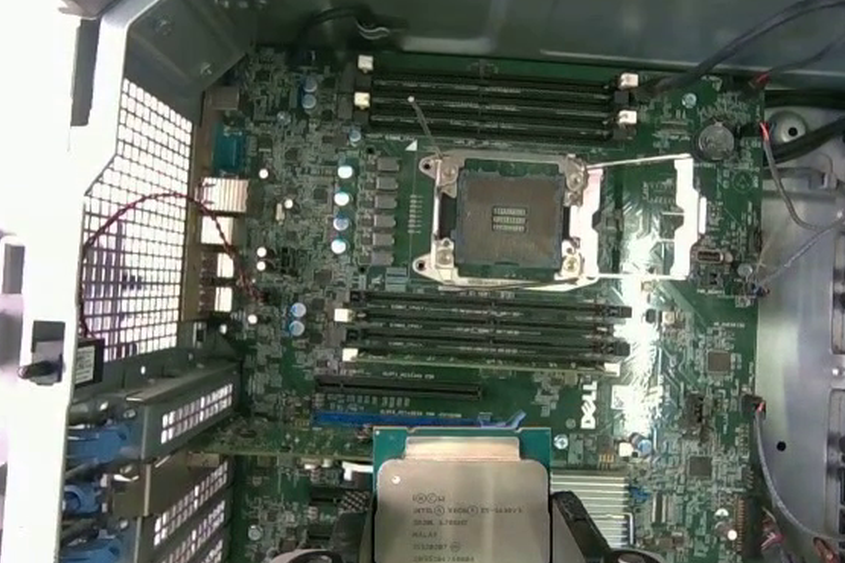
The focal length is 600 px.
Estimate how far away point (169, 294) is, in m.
0.283
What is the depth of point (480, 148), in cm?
33.6
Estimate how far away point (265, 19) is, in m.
0.306
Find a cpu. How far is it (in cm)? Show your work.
Pixel: (460, 537)
Opposite edges: (375, 525), (550, 525)
Span in pixels = 550 - 375 = 175 px
Real span ~ 4.2 cm
Distance = focal length * real span / span in pixels = 600 * 4.2 / 175 = 14.4 cm
